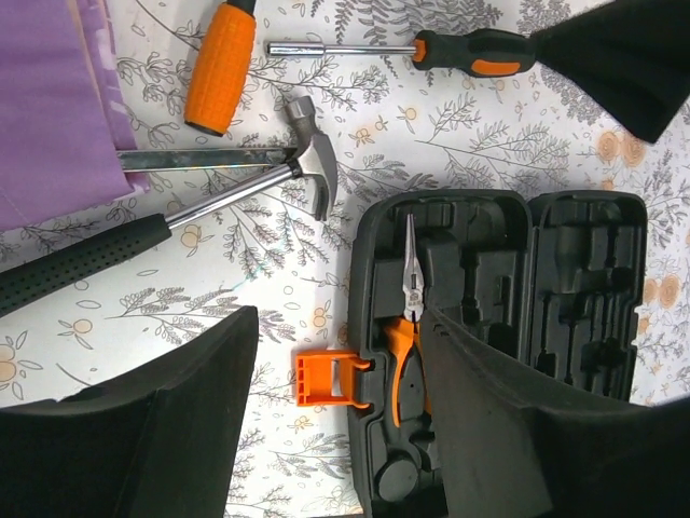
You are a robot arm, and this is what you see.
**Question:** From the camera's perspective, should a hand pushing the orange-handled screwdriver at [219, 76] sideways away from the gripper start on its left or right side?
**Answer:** right

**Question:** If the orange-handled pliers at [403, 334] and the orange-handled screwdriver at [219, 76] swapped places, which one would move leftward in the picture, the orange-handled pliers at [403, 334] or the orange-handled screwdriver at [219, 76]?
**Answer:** the orange-handled pliers

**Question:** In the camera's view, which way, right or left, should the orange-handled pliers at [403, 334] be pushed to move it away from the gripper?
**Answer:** right

